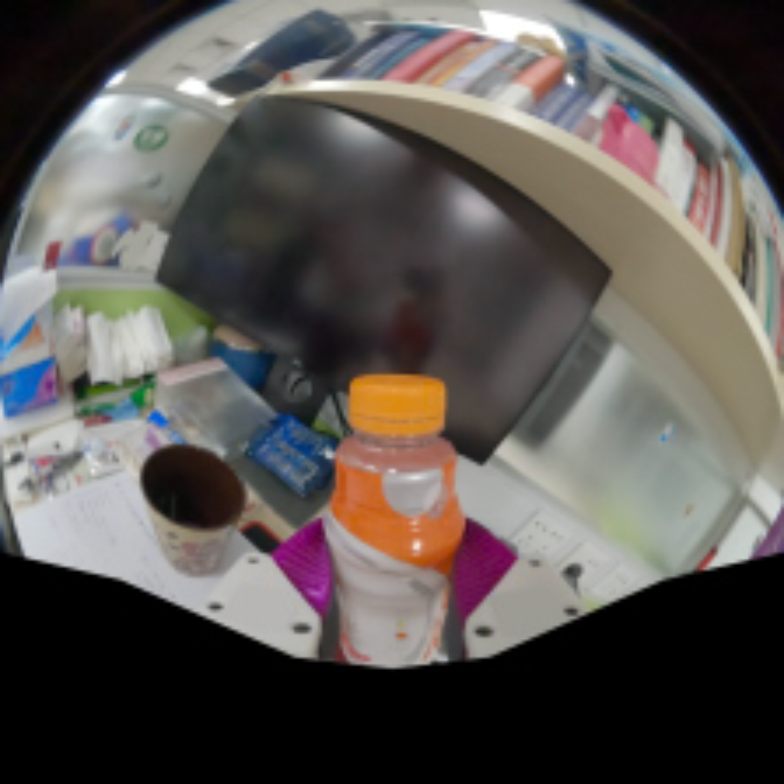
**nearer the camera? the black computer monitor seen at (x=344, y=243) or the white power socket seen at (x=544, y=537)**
the black computer monitor

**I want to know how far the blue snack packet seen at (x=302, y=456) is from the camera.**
388 millimetres

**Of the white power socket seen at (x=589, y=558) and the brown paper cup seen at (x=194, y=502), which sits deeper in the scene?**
the white power socket

